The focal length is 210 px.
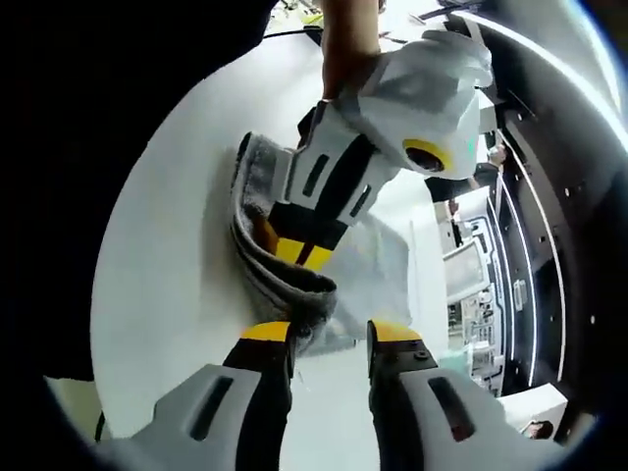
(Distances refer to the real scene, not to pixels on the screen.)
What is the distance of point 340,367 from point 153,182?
0.763 feet

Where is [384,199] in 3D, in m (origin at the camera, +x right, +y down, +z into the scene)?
(0.116, -0.056, 0.394)

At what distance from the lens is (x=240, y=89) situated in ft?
0.55

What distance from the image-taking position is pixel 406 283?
36.1 centimetres

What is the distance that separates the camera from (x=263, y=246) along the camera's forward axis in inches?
5.54

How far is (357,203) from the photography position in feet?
0.49

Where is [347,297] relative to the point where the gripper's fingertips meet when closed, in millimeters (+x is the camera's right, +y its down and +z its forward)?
(13, 18, 84)

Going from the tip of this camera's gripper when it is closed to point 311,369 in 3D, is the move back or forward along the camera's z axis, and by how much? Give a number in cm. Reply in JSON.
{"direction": "forward", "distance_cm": 2.7}

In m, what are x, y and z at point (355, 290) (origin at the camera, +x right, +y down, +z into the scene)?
(0.034, 0.071, 0.225)

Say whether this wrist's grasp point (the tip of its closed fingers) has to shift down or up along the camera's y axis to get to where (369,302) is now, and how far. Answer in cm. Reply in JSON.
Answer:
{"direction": "down", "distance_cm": 3.7}

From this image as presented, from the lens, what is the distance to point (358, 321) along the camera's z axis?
21.5 cm

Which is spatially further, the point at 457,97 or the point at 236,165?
the point at 236,165

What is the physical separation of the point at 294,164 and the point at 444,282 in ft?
3.24

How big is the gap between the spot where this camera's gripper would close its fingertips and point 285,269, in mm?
47

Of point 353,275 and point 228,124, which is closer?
point 228,124

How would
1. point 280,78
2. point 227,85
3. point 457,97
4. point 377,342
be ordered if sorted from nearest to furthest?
point 457,97
point 377,342
point 227,85
point 280,78

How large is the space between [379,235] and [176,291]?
0.27m

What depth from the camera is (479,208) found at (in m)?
5.18

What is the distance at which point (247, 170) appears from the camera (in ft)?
0.49

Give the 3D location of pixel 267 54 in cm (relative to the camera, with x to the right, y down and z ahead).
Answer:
(-8.4, -25.4, 21.6)

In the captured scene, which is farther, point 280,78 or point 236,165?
point 280,78

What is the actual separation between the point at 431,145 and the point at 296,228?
91 millimetres

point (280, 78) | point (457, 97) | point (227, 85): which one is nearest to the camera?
point (457, 97)

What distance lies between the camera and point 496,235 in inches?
187.83

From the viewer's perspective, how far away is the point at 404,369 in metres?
0.07

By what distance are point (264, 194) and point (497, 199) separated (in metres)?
7.16

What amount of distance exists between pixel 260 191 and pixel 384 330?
0.433ft
